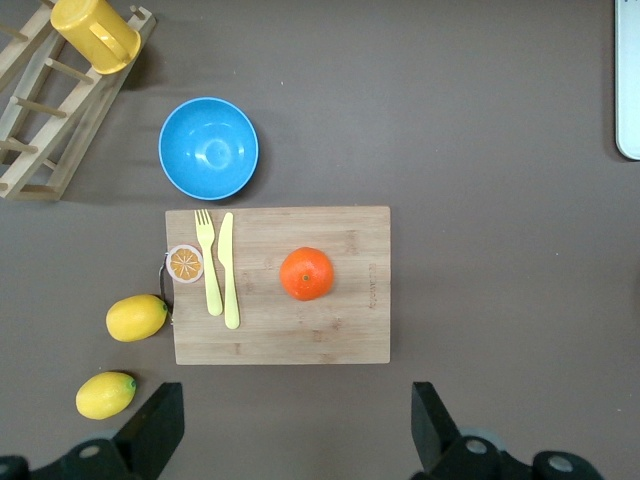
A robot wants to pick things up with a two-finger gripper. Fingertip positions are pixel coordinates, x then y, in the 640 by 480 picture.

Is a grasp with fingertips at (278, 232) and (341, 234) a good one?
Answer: No

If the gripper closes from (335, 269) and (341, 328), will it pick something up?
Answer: No

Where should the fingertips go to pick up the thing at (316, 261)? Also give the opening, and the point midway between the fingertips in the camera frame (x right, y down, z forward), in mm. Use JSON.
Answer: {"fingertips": [[275, 264], [338, 281]], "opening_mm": 90, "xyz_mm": [-23, 40, 543]}

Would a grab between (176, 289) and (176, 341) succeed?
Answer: No

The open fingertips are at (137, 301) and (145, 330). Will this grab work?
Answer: No

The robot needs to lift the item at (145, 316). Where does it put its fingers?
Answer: [[124, 290], [156, 339]]

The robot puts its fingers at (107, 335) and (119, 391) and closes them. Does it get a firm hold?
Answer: No

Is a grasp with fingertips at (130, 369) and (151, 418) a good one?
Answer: No

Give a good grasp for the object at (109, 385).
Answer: [[89, 370], [129, 412]]

